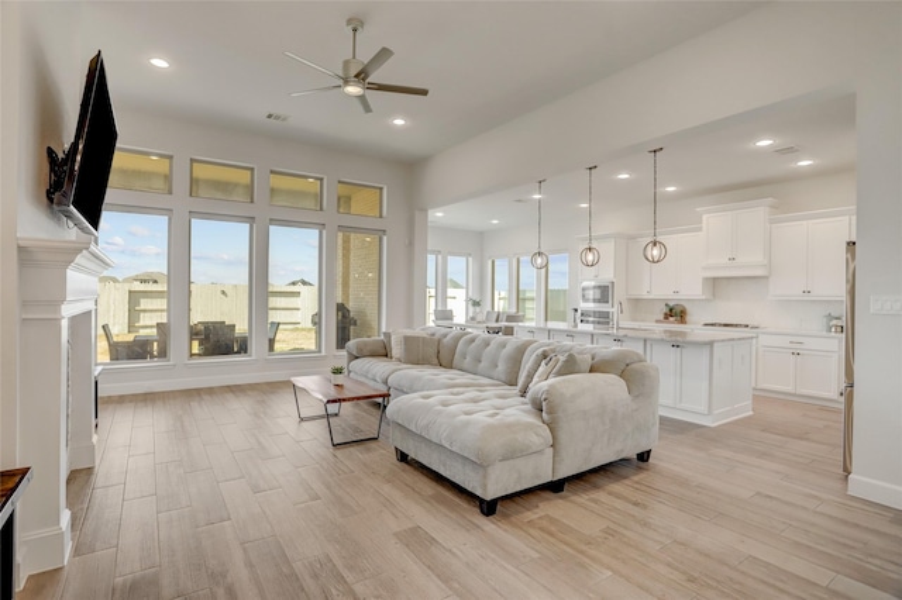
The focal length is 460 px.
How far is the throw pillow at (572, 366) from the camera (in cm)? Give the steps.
Endpoints: (549, 374), (590, 368)
Real span ≈ 30.4 cm
Apparent span = √((590 - 549)² + (374 - 368)²) = 41 px
Depth = focal length × real span / apparent span = 460 × 30.4 / 41 = 341.1 cm
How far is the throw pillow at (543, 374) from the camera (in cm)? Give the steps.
Endpoints: (556, 354), (526, 393)
Real span ≈ 37.1 cm
Apparent span = √((556 - 526)² + (393 - 354)²) = 49 px
Depth = focal length × real span / apparent span = 460 × 37.1 / 49 = 348.3 cm
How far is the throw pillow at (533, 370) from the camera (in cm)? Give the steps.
Endpoints: (551, 346), (517, 391)
Real span ≈ 45.5 cm
Apparent span = √((551 - 517)² + (391 - 346)²) = 56 px
Depth = focal length × real span / apparent span = 460 × 45.5 / 56 = 373.8 cm
